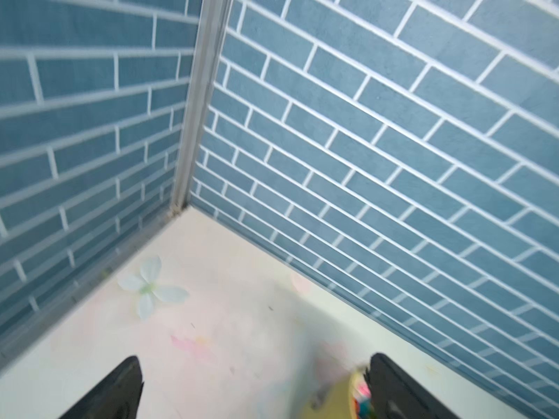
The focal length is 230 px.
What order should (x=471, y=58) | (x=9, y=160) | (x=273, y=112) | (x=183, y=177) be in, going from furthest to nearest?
(x=183, y=177)
(x=273, y=112)
(x=471, y=58)
(x=9, y=160)

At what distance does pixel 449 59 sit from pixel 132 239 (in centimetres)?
56.4

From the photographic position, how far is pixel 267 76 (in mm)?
404

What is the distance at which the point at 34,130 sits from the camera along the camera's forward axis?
21.1 cm

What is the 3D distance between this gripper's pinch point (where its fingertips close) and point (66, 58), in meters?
0.297

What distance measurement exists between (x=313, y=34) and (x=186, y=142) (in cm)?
28.7

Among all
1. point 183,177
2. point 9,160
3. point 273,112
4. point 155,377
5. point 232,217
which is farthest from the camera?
point 232,217

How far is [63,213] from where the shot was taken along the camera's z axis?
0.283 metres

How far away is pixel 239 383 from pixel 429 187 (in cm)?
42.6

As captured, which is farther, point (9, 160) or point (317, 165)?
point (317, 165)

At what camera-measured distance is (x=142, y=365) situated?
29.7 centimetres

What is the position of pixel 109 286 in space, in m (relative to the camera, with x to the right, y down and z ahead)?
(-0.272, 0.114, 0.346)

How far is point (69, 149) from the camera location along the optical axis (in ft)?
0.844

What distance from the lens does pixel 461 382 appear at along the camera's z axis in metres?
0.557

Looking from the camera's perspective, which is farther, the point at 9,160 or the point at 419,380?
the point at 419,380

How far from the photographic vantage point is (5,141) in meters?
0.194

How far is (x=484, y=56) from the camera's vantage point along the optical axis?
1.095 feet

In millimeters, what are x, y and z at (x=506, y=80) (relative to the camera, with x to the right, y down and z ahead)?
(291, -157, 340)

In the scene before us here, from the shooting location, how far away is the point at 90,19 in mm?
216

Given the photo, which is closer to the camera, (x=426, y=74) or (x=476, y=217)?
(x=426, y=74)

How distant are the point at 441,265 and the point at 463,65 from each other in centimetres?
32.5

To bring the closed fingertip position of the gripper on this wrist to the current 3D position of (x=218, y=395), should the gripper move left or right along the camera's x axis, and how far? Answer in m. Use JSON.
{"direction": "left", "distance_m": 0.079}

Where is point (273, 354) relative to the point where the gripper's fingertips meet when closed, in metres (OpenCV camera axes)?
(-0.002, 0.176, 0.297)

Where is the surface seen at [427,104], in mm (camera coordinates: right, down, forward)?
(214, -143, 371)

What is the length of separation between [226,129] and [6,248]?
356 mm

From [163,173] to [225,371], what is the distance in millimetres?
355

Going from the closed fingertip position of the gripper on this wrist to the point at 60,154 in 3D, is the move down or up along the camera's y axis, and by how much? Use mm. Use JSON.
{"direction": "up", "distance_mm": 113}
